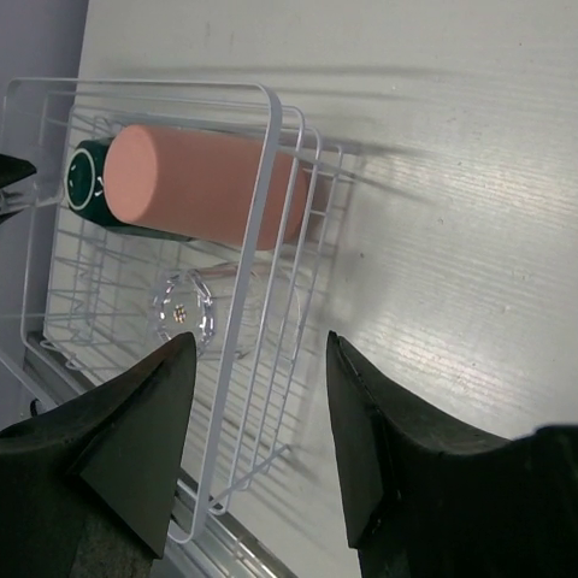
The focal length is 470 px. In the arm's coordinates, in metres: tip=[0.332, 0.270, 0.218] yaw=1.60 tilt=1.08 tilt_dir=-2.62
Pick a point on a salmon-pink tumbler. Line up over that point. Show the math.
Salmon-pink tumbler: pixel (171, 180)
Spot straight below the gripper: (483, 317)
Offset right in the image ≈ -0.131 m
Offset up in the image ≈ 0.083 m
Image right, in the arm's axes = (cos(yaw), sin(yaw)) = (cos(1.60), sin(1.60)) = (-0.029, 1.000)
Image up, in the arm's axes = (-sin(yaw), cos(yaw)) = (-1.000, -0.029)
Move = offset right × image right + offset up × image up = -0.131 × (-0.029, 1.000) + 0.083 × (-1.000, -0.029) = (-0.079, -0.133) m
Target = tip + move = (0.332, 0.270) + (-0.079, -0.133) = (0.253, 0.137) m
Length of the move = √((-0.079)² + (-0.133)²) = 0.155 m
Lined up before the move (within 0.02 m)? 0.155 ≥ 0.02, so no
